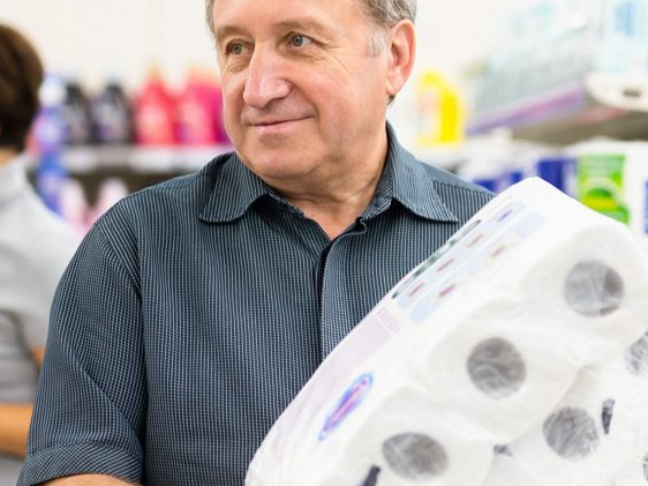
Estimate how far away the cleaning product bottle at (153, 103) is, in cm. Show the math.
Opposite edges: (155, 69), (155, 146)
Real size ≈ 30.9 cm
Apparent size = 146 − 69 = 77 px
Focal length ≈ 1280 px
Depth = focal length × real size ÷ apparent size = 1280 × 30.9 ÷ 77 = 513.7 cm
